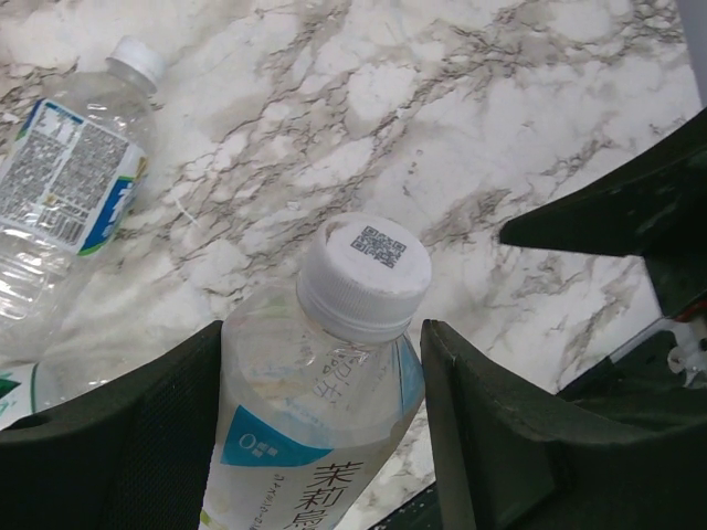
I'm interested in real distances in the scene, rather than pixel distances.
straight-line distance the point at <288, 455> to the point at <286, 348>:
1.0 inches.
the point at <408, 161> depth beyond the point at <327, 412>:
11.6 inches.
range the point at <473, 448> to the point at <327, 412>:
1.5 inches.
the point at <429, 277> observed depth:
4.4 inches.
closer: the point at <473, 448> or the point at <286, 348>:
The point at <473, 448>.
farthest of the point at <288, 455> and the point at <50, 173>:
The point at <50, 173>.
